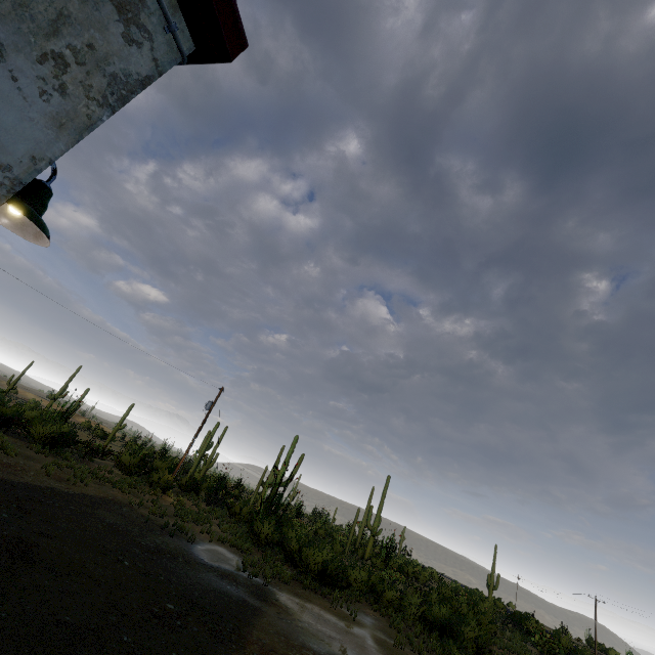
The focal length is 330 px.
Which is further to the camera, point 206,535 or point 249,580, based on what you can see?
point 206,535

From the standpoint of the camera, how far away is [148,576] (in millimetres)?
8320

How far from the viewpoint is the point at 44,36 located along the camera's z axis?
93 cm

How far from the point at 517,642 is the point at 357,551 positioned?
18.9m

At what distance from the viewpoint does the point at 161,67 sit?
4.16 ft

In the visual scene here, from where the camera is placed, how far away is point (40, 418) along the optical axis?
27984mm

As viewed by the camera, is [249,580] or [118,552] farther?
[249,580]

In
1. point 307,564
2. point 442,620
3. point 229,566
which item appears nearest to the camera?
point 229,566

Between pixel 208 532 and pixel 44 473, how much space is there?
792 cm

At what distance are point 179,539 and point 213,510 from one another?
1208 cm

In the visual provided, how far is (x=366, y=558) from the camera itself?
36.7 m

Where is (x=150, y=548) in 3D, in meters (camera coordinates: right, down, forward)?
(-5.63, 7.04, 10.45)

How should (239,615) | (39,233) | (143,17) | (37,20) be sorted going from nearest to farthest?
(37,20), (143,17), (39,233), (239,615)

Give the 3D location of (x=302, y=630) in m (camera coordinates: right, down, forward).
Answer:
(-0.73, 8.84, 9.54)

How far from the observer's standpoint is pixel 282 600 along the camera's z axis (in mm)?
11711

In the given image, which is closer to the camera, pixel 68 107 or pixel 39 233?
pixel 68 107

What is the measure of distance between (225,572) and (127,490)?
29.6ft

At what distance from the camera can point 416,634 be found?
591 inches

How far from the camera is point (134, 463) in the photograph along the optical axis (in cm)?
2191

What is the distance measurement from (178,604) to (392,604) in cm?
1545

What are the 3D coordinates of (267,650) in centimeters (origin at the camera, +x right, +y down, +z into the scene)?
(-135, 726, 736)

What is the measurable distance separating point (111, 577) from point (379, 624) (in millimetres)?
12680

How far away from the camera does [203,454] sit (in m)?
35.4
